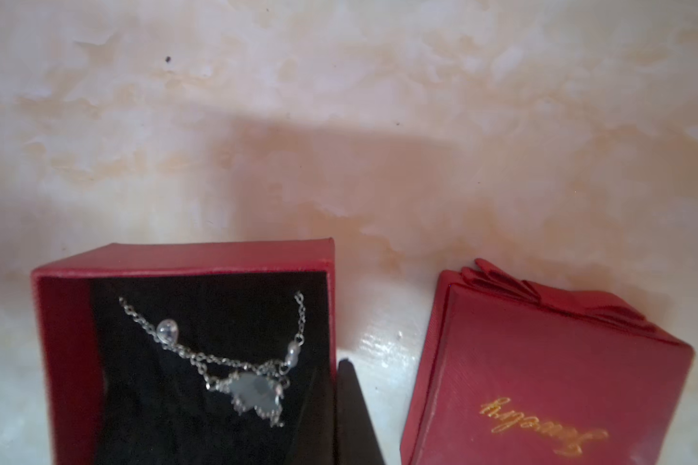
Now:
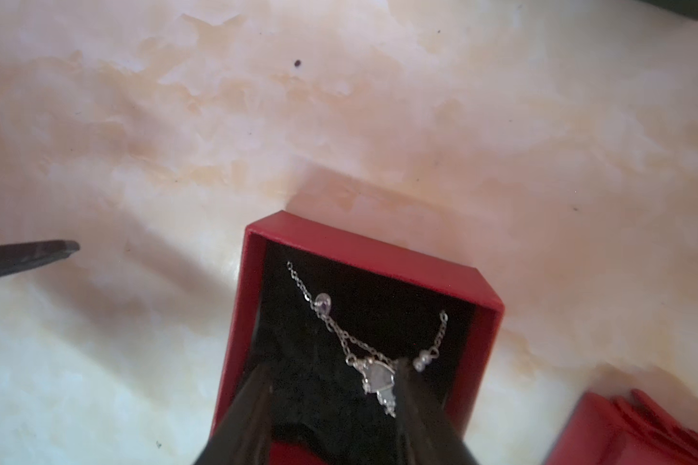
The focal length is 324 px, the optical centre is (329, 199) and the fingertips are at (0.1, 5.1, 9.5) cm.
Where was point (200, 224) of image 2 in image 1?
[117, 211]
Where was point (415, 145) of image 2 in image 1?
[269, 103]
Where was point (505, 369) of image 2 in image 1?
[377, 269]
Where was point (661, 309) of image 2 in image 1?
[479, 187]
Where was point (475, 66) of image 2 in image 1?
[300, 30]
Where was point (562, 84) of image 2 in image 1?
[364, 29]
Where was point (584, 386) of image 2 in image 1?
[440, 266]
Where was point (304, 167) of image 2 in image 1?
[189, 141]
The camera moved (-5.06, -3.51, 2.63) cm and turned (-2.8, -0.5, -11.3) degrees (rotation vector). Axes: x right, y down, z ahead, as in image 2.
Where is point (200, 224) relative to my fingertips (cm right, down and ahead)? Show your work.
Same point in image 1: (117, 211)
Lens distortion: small
Without the rotation = (117, 211) rotated by (2.8, 0.5, 11.3) degrees = (124, 154)
Shift in x = 124 − 200 = -76 px
Pixels from centre = 124 − 329 = -205 px
Depth = (focal length × move right − pixels from centre × move ahead) / shift = (324 × (-5.06) − (-205) × 2.63) / (-76) = (-1639.44 − (-539.15)) / (-76) = -1100.29 / (-76) = 14.5 cm
Right of the camera = (x − centre x) × depth / focal length = (200 − 329) × 14.5 / 324 = -5.8 cm
Down from the camera = (y − centre y) × depth / focal length = (224 − 199) × 14.5 / 324 = 1.1 cm
Offset = (right, down, depth) − fingertips = (-5.8, 1.1, 14.5) − (0.1, 5.1, 9.5) = (-5.9, -4.0, 5.0) cm
Would closing now pinch that exact spot? no
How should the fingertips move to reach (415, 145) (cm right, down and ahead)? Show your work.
Same point in image 1: (269, 103)
Lens distortion: small
Without the rotation = (269, 103) rotated by (2.8, 0.5, 11.3) degrees = (293, 76)
Shift in x = 293 − 415 = -122 px
Pixels from centre = 293 − 329 = -36 px
Depth = (focal length × move right − pixels from centre × move ahead) / shift = (324 × (-5.06) − (-36) × 2.63) / (-122) = (-1639.44 − (-94.68)) / (-122) = -1544.76 / (-122) = 12.7 cm
Right of the camera ≈ 3.4 cm
Down from the camera ≈ -1.9 cm
Offset = (right, down, depth) − fingertips = (3.4, -1.9, 12.7) − (0.1, 5.1, 9.5) = (3.3, -7.0, 3.2) cm
Would closing now pinch that exact spot? no
